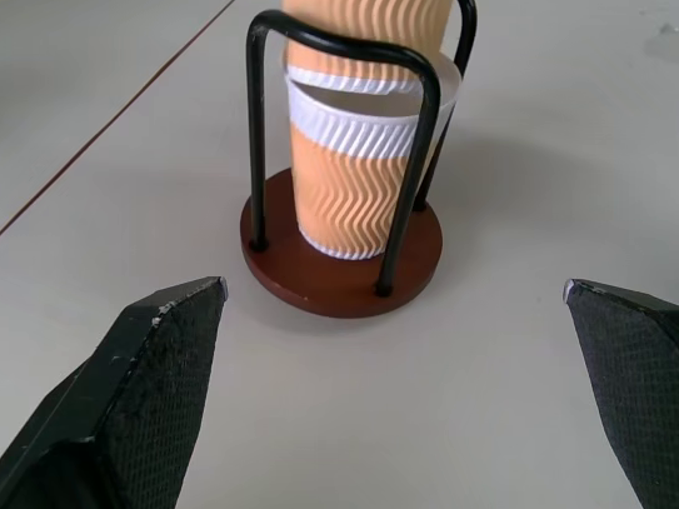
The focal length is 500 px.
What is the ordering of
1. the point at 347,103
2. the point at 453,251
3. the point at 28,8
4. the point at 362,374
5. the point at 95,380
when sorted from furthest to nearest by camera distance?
the point at 28,8, the point at 453,251, the point at 362,374, the point at 347,103, the point at 95,380

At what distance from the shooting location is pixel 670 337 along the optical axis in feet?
0.229

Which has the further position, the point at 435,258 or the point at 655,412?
the point at 435,258

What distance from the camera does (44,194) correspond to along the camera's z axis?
0.250 metres

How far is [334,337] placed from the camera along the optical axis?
0.217m

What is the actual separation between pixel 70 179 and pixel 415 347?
19.4 cm

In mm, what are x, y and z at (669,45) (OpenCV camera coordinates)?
(270, -171, 395)

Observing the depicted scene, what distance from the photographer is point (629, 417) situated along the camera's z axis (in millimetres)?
79

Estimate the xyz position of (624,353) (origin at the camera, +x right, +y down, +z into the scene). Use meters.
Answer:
(0.047, 0.016, 0.080)

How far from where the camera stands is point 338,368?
8.20 inches

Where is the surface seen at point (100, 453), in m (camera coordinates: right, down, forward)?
(-0.028, 0.023, 0.057)

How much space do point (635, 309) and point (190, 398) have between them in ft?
0.242

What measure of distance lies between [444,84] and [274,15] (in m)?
0.065

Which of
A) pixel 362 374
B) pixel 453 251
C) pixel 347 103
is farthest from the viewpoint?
pixel 453 251

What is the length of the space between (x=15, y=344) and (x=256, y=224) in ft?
0.362

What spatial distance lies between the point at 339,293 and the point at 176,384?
0.147m

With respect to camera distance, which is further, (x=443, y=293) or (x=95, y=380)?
(x=443, y=293)

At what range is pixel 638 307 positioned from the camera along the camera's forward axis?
78mm

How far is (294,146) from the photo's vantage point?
0.193m

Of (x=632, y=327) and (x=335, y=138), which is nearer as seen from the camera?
(x=632, y=327)

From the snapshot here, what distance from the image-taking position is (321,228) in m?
0.217

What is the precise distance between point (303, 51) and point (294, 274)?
0.100m

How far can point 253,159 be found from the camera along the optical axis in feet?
0.632
